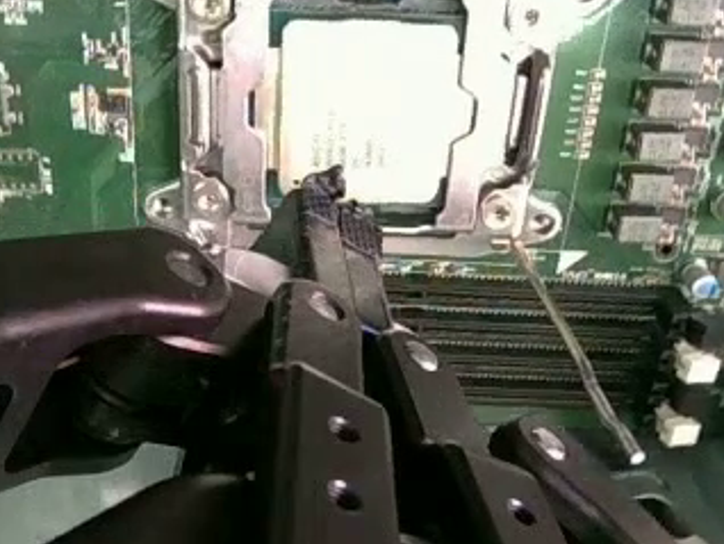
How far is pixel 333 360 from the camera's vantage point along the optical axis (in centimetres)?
11.1

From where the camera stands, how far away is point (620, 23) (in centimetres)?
20.8

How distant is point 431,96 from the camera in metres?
0.21

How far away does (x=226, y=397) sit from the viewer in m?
0.11

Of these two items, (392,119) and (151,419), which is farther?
(392,119)

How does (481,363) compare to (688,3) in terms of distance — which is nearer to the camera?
(688,3)

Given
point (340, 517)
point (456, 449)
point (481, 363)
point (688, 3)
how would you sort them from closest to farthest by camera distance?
point (340, 517) < point (456, 449) < point (688, 3) < point (481, 363)

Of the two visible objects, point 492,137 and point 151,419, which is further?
point 492,137

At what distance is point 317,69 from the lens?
7.91 inches

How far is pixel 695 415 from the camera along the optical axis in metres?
0.24

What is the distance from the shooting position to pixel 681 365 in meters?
0.23

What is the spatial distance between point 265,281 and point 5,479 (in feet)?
0.17

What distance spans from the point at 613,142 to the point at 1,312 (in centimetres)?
16.9

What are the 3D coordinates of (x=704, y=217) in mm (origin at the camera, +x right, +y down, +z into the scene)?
(83, -13, 231)

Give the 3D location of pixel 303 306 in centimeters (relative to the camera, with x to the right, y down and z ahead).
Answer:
(-0.8, 0.5, 12.0)

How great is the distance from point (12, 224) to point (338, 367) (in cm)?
14.5

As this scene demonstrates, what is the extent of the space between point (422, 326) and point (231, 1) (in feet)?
0.32

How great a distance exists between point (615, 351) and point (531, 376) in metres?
0.02

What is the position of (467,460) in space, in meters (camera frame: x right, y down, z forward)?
(0.012, 0.021, 0.102)

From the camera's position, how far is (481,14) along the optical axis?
0.20m

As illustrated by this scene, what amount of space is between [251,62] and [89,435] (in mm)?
116

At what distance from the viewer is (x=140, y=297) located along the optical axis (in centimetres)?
10.0

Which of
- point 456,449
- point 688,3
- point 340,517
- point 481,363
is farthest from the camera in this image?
point 481,363
